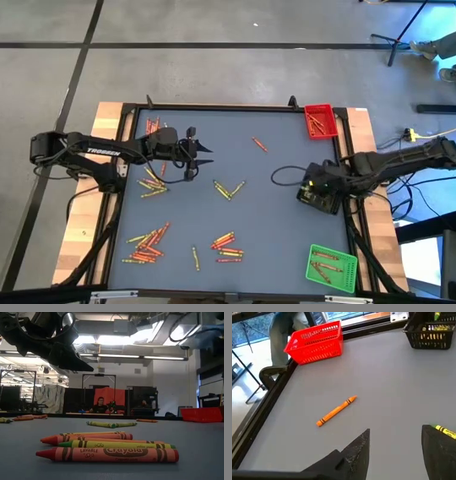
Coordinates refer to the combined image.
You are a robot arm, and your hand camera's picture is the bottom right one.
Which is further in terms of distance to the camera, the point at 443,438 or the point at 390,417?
the point at 390,417

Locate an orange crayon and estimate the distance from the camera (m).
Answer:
[335,411], 0.364 m

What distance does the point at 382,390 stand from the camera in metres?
0.375

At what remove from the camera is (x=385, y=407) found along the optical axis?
337mm

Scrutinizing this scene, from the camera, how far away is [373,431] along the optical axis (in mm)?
305

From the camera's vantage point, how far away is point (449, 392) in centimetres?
30.8

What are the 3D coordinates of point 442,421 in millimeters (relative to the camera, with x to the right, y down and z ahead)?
(148, 38, 273)

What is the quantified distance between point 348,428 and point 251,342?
12.395 feet

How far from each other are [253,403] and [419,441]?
2.231 meters

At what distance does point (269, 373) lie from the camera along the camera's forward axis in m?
0.537

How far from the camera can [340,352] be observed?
531 mm

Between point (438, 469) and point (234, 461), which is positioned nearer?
point (438, 469)

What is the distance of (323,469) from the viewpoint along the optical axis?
0.062m

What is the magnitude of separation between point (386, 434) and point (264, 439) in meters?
0.231

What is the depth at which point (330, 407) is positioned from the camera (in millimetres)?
386

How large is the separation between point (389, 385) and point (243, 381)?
8.964 feet

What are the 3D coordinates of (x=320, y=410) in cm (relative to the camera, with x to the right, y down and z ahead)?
(-4.5, 2.8, 39.0)

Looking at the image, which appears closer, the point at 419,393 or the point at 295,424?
the point at 419,393
